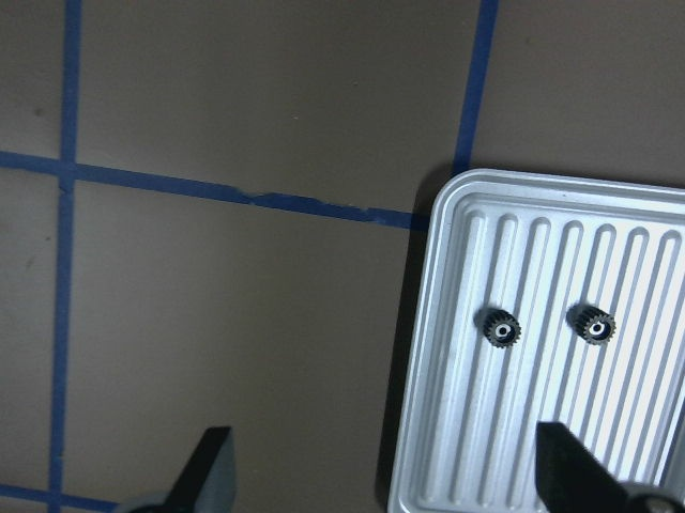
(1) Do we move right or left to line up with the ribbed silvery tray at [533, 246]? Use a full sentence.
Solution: Relative to the gripper, the ribbed silvery tray at [533, 246] is on the right.
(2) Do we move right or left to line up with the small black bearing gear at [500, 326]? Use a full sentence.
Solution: Relative to the gripper, the small black bearing gear at [500, 326] is on the right.
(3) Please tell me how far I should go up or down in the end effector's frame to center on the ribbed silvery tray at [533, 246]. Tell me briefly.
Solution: Move the gripper 0.048 meters up.
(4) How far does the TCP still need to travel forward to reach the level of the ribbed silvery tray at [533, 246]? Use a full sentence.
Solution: Ignoring sideways offset, the ribbed silvery tray at [533, 246] is ahead of the fingertips along the approach axis by 0.151 meters.
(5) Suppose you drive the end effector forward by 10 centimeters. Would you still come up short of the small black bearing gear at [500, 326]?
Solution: yes
